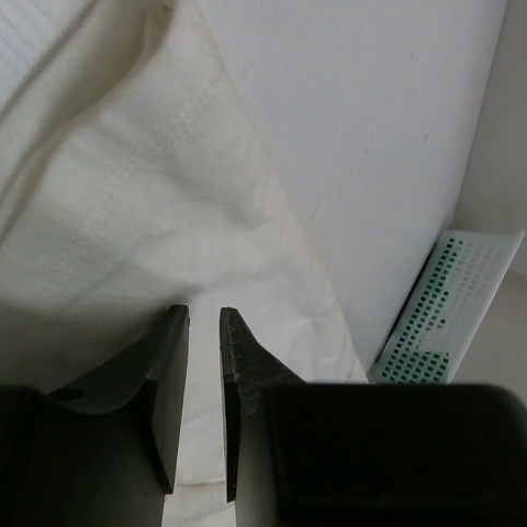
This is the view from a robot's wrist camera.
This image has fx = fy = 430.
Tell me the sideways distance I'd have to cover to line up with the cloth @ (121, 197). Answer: I'd say 1.8 cm to the left.
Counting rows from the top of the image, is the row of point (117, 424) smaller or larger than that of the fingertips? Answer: The row number is larger for point (117, 424).
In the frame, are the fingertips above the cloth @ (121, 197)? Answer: No.
